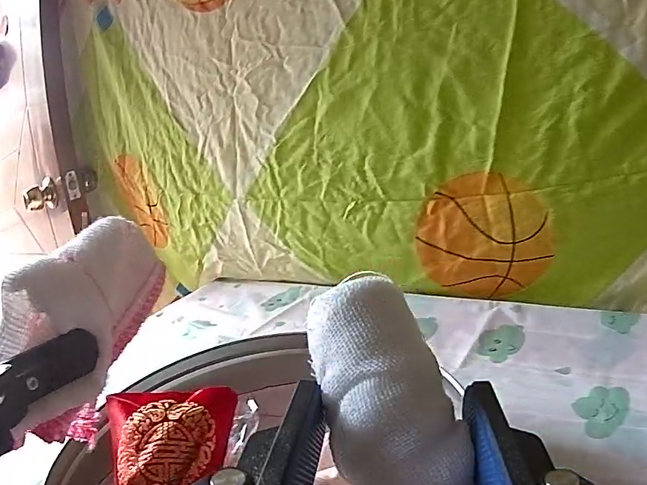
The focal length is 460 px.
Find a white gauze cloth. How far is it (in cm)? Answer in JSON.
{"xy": [400, 443], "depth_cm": 10.2}
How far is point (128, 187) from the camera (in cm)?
67.7
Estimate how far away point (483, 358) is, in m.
0.403
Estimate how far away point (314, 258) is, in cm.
56.7
